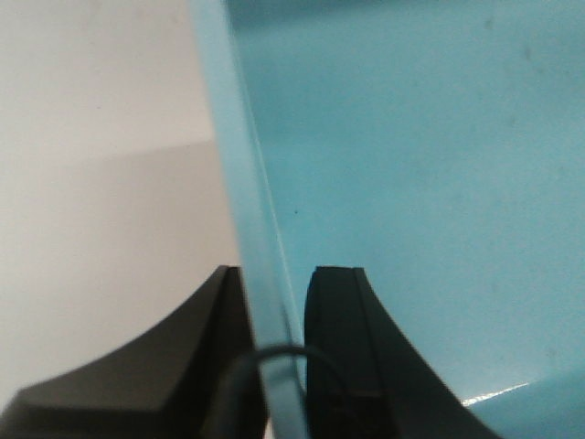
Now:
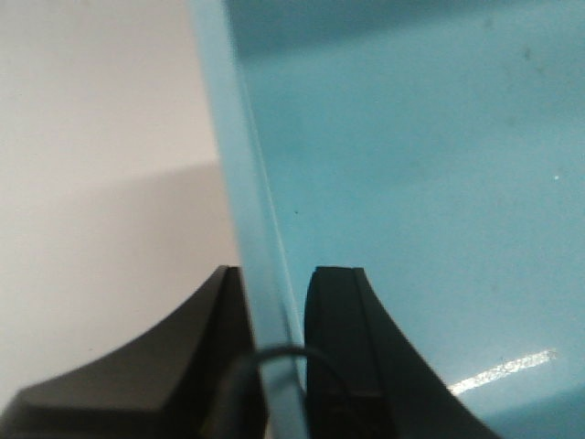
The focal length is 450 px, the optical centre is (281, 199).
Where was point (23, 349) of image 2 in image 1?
[21, 350]
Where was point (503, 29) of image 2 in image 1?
[515, 24]
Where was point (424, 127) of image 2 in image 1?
[434, 124]
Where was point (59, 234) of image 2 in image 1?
[58, 232]
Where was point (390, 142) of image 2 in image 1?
[399, 139]
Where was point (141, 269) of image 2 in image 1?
[141, 268]
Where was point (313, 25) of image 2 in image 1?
[319, 18]
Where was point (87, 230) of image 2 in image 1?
[86, 229]
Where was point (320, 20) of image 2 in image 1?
[327, 13]
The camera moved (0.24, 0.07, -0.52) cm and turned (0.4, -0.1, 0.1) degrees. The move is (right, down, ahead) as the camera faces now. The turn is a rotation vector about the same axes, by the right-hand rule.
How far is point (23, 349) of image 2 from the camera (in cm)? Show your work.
Match in image 1: (21, 350)
Lens distortion: small
Without the rotation = (21, 350) rotated by (-0.4, 0.1, -0.1) degrees = (22, 354)
Parallax in y = 354 - 349 = 5 px, too small to triangulate
Estimated depth ≈ 24.2 cm
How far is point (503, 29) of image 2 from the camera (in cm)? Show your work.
Match in image 1: (515, 24)
Lens distortion: small
Without the rotation = (515, 24) rotated by (-0.4, 0.1, -0.1) degrees = (515, 27)
Parallax in x = 515 - 503 = 12 px
Pixels from centre = 515 - 281 = 234 px
Depth = (focal length · move right - pixels from centre · move ahead) / parallax = (450 · 0.24 - 234 · (-0.52)) / 12 = (108 - (-121.68)) / 12 = 229.68 / 12 = 19.1 cm
